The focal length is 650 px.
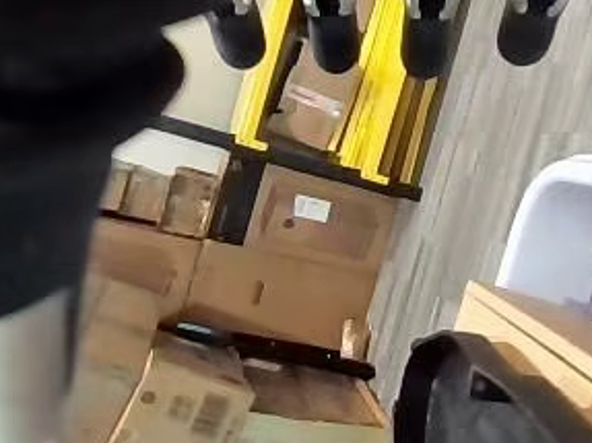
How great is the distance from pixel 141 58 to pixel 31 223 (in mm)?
20

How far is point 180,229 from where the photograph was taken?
5.578 feet

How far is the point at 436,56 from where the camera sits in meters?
0.178

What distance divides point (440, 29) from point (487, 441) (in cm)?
21.8

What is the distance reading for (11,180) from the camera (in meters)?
0.065

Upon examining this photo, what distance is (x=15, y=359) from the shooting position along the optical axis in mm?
79

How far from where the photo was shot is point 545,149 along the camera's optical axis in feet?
4.019

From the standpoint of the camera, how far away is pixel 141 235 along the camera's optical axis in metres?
1.671

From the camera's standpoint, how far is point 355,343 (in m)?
1.851

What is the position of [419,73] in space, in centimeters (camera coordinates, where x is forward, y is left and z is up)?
(19.1, -3.7, 4.5)

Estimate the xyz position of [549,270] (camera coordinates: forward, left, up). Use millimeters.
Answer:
(447, -177, -34)

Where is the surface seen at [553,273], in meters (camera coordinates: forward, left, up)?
(0.446, -0.179, -0.036)

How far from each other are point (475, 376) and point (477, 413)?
0.058ft

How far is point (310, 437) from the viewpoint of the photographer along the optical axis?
1.516m

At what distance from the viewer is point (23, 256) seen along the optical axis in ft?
0.233
